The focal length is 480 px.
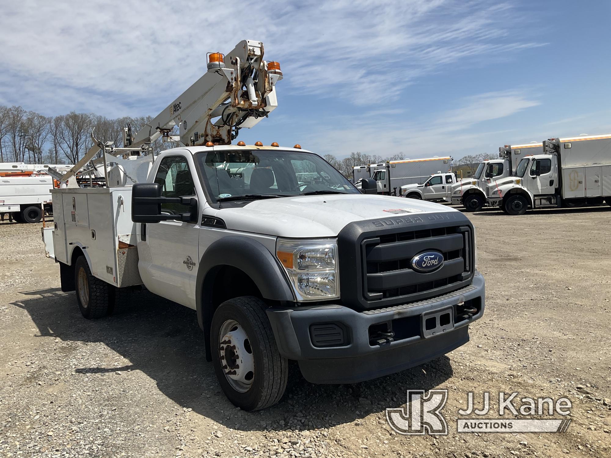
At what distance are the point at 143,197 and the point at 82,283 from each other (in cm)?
320

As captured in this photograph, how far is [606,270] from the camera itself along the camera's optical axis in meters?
8.00

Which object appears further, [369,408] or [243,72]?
[243,72]

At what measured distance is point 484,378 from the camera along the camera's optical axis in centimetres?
397

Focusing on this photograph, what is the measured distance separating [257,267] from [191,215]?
1180 millimetres

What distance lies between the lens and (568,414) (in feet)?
10.9

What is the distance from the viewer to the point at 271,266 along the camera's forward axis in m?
3.13

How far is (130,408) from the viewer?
12.0 ft

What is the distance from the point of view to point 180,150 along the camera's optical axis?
4.62m

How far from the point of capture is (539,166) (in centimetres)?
2048

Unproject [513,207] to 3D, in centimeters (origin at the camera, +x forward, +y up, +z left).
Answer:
(2092, 95, -917)

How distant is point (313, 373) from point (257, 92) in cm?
509

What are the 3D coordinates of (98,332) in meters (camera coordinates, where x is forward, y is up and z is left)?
(5.65, -1.24, 2.47)

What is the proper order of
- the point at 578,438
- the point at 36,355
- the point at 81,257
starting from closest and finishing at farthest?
the point at 578,438 → the point at 36,355 → the point at 81,257

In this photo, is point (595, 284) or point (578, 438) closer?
point (578, 438)

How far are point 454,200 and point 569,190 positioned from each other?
539 cm

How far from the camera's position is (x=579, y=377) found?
390 cm

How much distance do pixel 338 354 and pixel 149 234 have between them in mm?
2694

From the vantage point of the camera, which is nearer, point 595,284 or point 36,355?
point 36,355

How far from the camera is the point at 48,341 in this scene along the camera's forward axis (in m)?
5.44

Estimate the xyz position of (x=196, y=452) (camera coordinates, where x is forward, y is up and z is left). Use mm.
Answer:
(3025, -1427, 696)

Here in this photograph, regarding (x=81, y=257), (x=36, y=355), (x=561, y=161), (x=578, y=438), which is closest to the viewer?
(x=578, y=438)

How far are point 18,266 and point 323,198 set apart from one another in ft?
33.1
